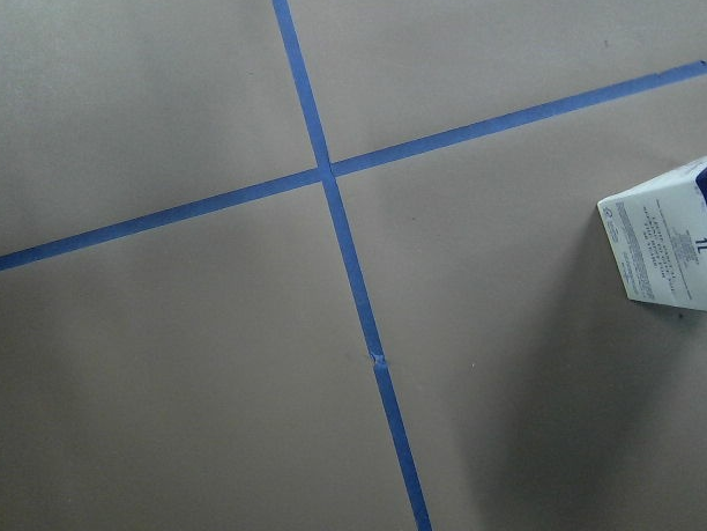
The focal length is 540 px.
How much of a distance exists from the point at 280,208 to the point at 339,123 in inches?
2.80

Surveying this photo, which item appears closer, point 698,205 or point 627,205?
point 698,205

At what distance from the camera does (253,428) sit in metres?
0.374

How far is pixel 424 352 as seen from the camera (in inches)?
14.57

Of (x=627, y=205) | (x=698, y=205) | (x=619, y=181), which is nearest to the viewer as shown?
(x=698, y=205)

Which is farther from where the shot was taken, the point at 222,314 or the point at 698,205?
the point at 222,314

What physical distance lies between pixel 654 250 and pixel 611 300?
0.206 ft

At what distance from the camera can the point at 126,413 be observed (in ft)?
1.235

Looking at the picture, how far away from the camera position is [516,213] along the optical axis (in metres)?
0.366

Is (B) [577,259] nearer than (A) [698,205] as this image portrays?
No

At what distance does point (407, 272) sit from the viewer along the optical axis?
0.369m

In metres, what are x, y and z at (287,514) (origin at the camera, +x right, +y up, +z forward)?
(-0.046, -0.173, 0.375)

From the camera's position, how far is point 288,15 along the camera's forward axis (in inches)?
14.44

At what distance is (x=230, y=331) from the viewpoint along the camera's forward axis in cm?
37.3

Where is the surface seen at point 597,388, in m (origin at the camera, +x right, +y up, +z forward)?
(0.167, -0.084, 0.367)

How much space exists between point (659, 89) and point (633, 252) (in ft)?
0.385

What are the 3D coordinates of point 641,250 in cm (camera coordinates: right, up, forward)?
(17.6, 0.9, 32.7)

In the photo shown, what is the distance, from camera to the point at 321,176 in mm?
369

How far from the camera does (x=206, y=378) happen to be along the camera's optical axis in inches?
14.74

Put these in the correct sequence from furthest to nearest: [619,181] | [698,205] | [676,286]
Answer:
[619,181] > [676,286] > [698,205]

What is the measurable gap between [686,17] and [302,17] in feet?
0.854

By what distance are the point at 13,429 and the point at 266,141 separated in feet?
0.885

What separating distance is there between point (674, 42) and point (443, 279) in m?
0.223
